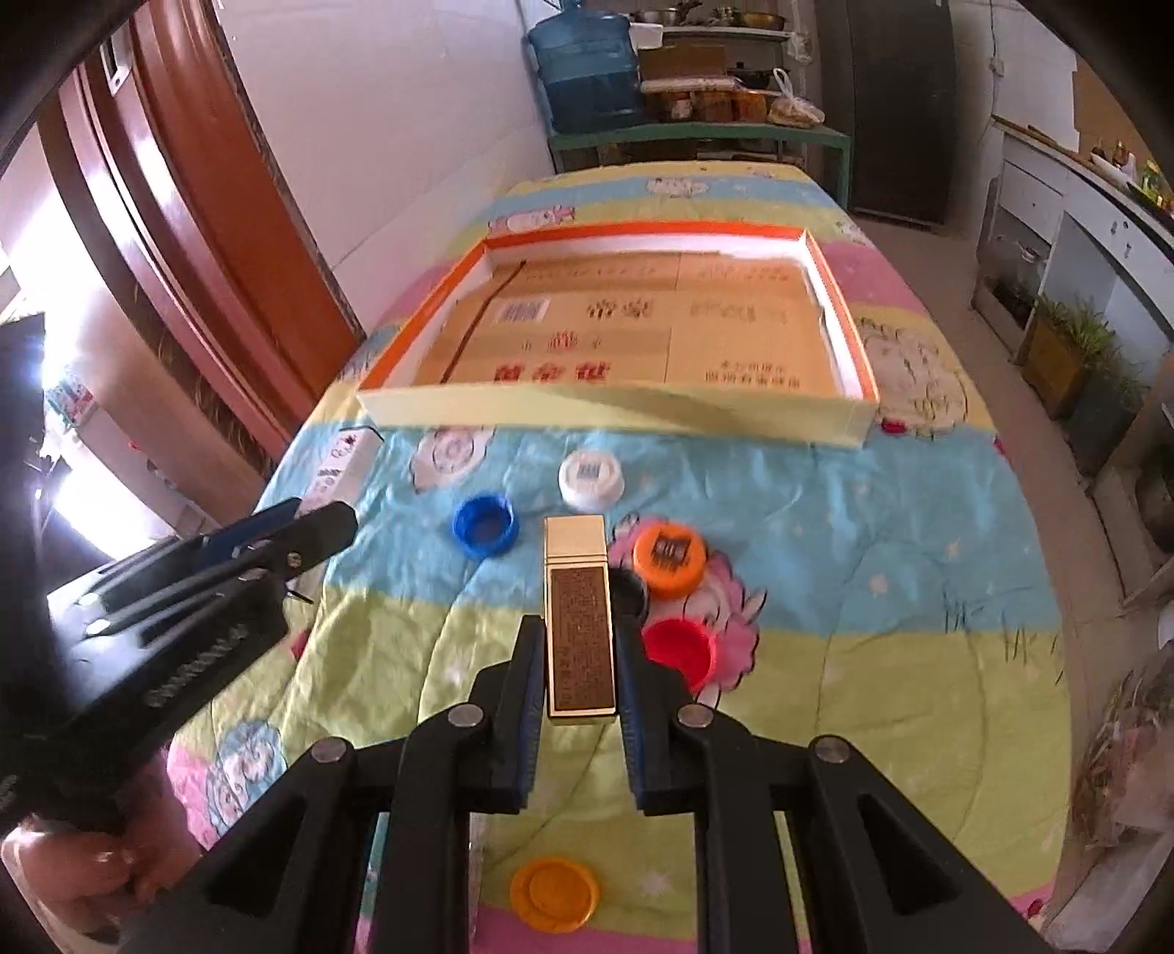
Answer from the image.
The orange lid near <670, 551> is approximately 2.9 centimetres in width.
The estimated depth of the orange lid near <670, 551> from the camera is 17.8 centimetres.
